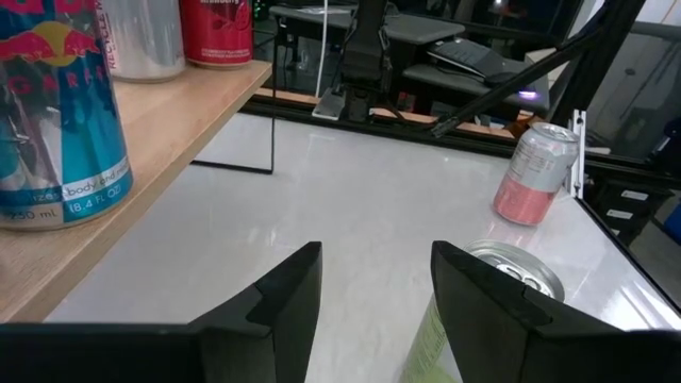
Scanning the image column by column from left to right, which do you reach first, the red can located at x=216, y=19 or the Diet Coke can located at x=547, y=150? The red can
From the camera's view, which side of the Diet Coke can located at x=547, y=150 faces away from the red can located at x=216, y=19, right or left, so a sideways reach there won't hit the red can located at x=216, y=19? Right
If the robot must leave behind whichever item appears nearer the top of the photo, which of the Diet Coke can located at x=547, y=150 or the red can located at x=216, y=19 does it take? The Diet Coke can
